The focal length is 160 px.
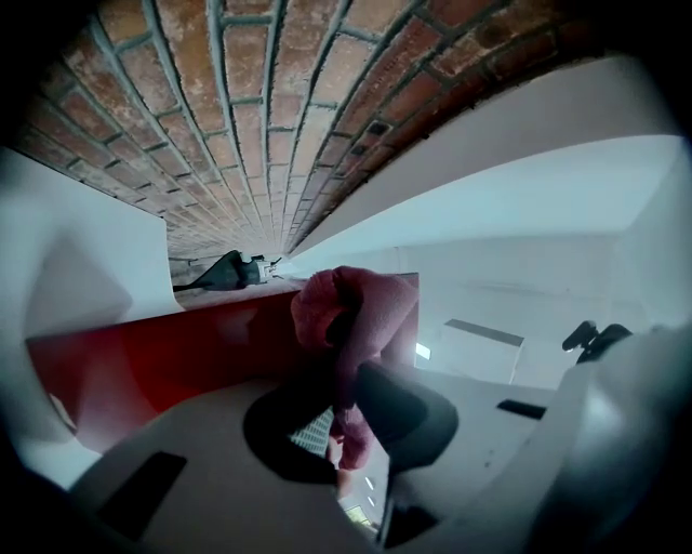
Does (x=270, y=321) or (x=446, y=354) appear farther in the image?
(x=446, y=354)

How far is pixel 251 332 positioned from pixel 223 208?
61.5cm

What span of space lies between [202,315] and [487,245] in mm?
2128

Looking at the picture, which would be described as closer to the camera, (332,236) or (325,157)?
(325,157)

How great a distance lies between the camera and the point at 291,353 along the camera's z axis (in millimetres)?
110

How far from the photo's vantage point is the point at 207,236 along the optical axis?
78.2 cm

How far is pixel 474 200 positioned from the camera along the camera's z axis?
252mm

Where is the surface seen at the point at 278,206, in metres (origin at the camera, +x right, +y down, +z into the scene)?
(-0.263, -0.291, 0.585)

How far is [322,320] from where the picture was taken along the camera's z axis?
96 millimetres

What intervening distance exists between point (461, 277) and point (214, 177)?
229.4cm

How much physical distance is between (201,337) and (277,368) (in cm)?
5.8

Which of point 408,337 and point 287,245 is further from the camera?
point 287,245

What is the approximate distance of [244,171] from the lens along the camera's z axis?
311 mm

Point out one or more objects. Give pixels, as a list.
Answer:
- red box (163, 352)
- cloth (351, 319)

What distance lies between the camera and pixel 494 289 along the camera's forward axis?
1.392m

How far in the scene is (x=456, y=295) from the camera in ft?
6.054

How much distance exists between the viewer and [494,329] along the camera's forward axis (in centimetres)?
138.6

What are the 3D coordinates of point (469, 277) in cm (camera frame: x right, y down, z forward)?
(147.5, -2.9, 165.8)
